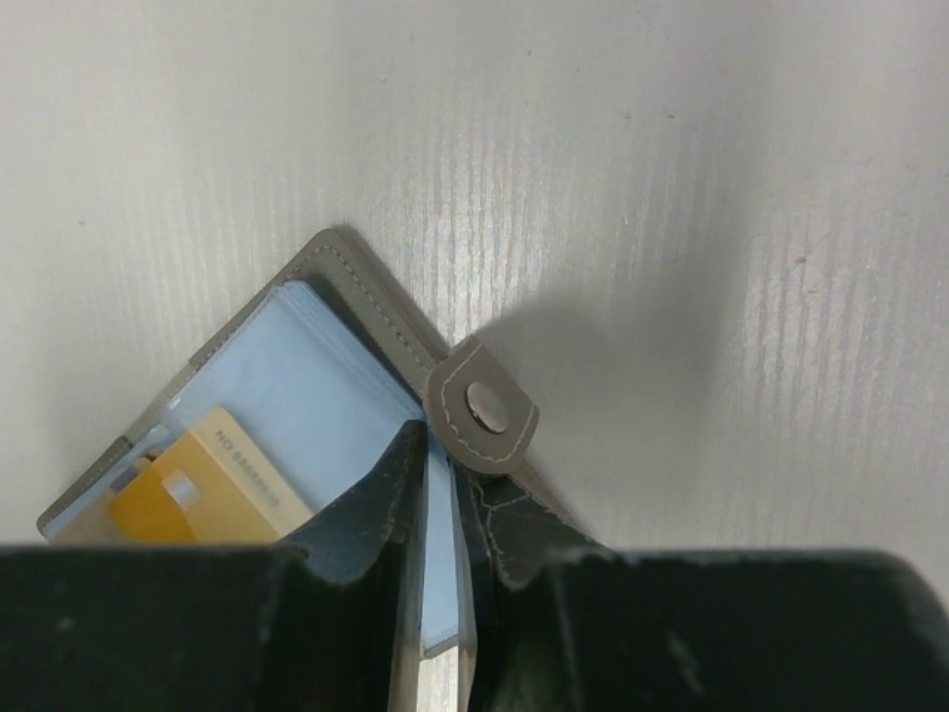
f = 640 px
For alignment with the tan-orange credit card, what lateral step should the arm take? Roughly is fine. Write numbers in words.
six centimetres to the left
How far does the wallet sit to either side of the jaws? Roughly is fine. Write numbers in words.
four centimetres to the left
